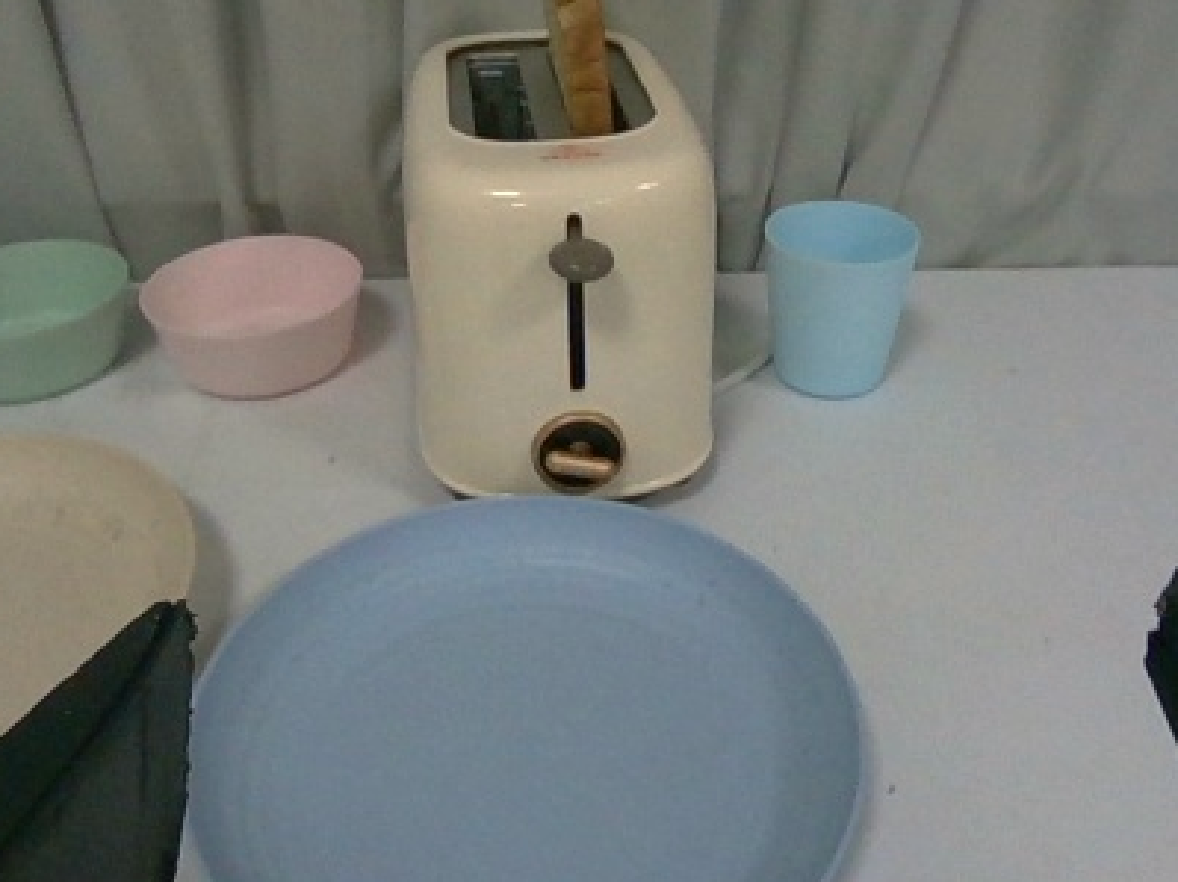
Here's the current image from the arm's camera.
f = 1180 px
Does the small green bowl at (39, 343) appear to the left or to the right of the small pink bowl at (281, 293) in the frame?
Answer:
Left
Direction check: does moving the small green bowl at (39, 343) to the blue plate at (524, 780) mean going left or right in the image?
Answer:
Right
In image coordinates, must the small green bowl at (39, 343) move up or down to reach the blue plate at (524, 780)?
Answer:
Down
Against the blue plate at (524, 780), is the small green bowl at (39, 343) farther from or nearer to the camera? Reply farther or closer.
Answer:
Farther
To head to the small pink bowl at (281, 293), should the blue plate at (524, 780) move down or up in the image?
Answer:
Up
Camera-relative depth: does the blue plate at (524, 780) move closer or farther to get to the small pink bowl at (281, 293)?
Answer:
Farther
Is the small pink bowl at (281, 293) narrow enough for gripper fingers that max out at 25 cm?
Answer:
Yes
